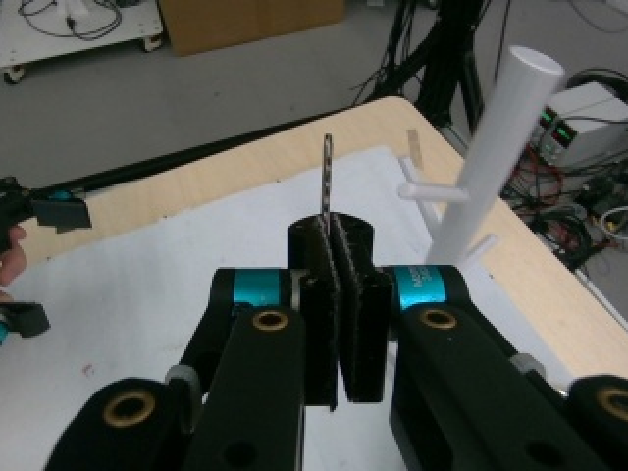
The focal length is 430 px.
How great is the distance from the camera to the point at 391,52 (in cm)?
115.0

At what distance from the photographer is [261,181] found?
0.50 metres

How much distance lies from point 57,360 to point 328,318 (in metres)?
0.37

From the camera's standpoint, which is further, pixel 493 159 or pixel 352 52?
pixel 352 52

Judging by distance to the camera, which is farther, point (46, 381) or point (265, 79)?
point (265, 79)

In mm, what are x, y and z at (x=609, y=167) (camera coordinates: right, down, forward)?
(897, -207, 1362)

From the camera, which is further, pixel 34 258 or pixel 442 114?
pixel 442 114

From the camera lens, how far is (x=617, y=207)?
4.182 ft

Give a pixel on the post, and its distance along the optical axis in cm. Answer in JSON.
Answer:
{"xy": [497, 148], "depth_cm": 18.3}

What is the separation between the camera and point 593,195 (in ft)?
4.21

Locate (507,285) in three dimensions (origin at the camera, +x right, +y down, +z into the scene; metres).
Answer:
(0.181, 0.047, 0.415)

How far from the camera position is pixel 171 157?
4.594 ft

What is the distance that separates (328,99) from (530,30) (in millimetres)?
983

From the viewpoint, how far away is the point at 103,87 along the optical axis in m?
1.63

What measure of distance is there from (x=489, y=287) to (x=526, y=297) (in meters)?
0.04

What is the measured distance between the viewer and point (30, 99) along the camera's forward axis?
1.59 m

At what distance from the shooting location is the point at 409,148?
528mm

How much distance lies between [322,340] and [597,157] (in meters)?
1.61
